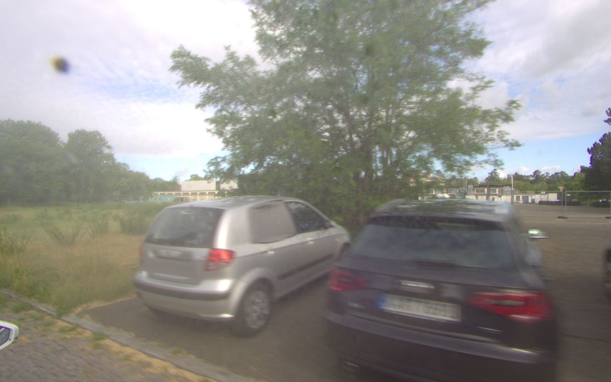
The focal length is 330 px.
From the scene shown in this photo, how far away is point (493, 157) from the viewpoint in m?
13.2

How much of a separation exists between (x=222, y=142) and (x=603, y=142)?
73.0m

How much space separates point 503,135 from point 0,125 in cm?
9134

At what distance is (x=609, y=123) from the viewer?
36.7 metres

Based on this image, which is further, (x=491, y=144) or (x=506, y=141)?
(x=491, y=144)

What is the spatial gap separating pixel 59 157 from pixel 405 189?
200 feet

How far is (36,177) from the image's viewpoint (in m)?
52.8

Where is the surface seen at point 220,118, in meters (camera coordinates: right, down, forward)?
(-1.73, -1.41, 6.78)

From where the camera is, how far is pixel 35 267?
6.66 m

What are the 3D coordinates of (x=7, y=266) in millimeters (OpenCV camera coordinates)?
(-5846, 1426, 6541)

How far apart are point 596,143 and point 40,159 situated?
3797 inches

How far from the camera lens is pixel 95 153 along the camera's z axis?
177 ft

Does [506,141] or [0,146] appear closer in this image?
[506,141]

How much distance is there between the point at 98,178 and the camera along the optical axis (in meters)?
48.5

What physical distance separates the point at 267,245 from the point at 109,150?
5780cm

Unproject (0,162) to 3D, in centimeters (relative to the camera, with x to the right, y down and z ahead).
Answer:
(-5065, -452, 5575)

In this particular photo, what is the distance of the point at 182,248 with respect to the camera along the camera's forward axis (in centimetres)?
359

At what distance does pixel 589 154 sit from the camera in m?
58.6

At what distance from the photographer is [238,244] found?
11.5ft

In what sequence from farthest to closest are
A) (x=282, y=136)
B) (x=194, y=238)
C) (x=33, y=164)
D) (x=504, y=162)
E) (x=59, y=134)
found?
1. (x=59, y=134)
2. (x=33, y=164)
3. (x=504, y=162)
4. (x=282, y=136)
5. (x=194, y=238)

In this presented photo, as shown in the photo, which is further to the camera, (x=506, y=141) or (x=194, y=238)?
(x=506, y=141)

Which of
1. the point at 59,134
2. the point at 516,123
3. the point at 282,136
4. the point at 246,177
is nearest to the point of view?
the point at 282,136

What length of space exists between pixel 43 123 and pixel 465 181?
297 ft
